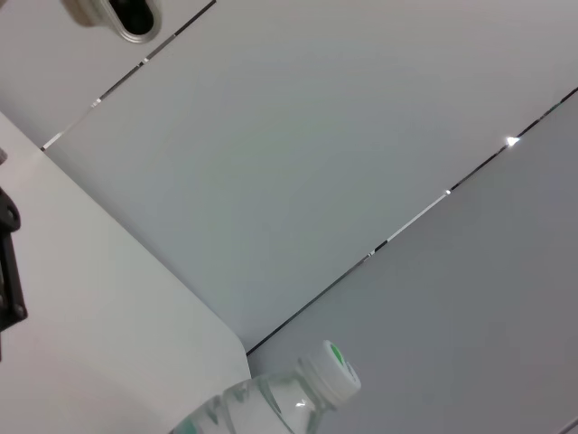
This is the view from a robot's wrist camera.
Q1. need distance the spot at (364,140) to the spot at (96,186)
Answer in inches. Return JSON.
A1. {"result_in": 13.7}

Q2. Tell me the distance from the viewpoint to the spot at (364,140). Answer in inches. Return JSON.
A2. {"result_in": 28.5}

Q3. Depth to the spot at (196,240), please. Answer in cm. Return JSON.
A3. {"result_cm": 73.1}

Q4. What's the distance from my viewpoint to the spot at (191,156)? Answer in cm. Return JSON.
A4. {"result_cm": 69.3}

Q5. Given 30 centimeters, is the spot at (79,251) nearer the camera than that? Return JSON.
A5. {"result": false}

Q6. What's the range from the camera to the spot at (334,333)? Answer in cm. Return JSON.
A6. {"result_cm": 70.4}

